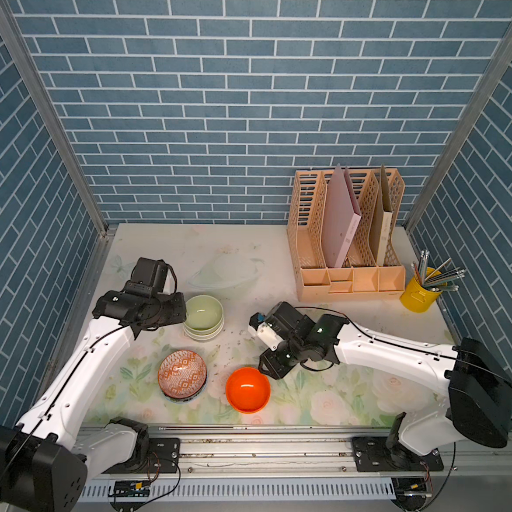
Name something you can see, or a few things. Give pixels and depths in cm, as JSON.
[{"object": "white bowl", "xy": [210, 338], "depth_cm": 87.4}, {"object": "red patterned bowl", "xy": [182, 374], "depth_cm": 83.7}, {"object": "cream bowl", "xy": [213, 332], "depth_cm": 86.6}, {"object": "aluminium mounting rail", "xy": [217, 450], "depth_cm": 77.2}, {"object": "beige folder", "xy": [381, 228], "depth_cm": 90.3}, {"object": "pens bundle in cup", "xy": [438, 279], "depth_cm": 95.6}]
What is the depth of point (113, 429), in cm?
62.4
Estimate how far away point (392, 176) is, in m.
1.04
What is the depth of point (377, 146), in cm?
101.3
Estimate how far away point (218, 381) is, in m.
0.87
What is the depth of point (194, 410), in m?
0.82
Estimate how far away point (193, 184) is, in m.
1.12
